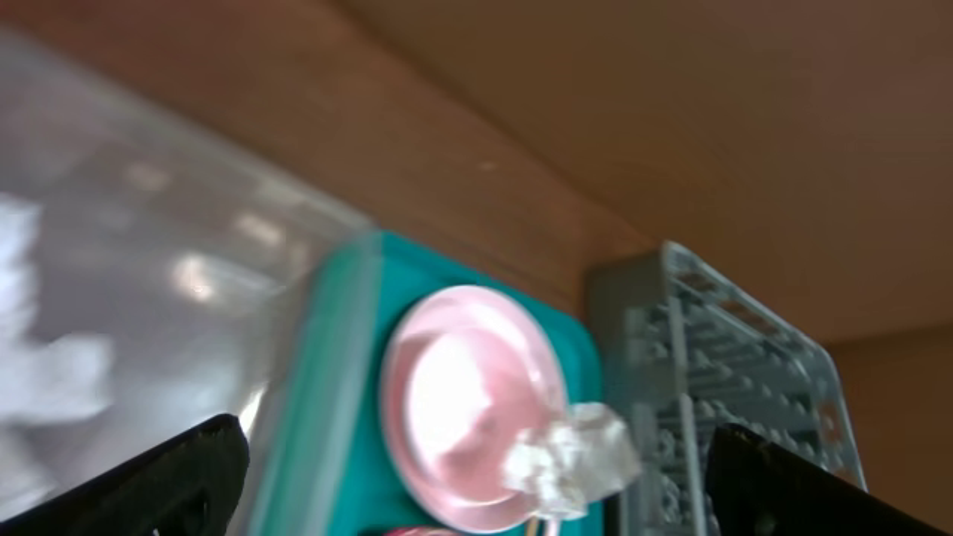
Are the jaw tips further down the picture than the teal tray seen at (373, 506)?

No.

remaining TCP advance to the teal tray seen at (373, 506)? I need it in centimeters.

Around 14cm forward.

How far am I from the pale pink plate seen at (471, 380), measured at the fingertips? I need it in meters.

Roughly 0.30m.

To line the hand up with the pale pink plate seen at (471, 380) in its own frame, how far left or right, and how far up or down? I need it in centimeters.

The gripper should go 1cm left and 18cm down.

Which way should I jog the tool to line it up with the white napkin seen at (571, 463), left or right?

Easy: right.

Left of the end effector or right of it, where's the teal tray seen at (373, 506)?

That's left.

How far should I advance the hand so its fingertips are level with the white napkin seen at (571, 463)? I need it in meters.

Approximately 0.17m.

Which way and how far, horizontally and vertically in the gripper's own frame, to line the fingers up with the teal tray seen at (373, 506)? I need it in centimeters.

Move 7cm left and 20cm down.

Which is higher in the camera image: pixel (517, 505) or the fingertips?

In the camera image, the fingertips appear higher than pixel (517, 505).

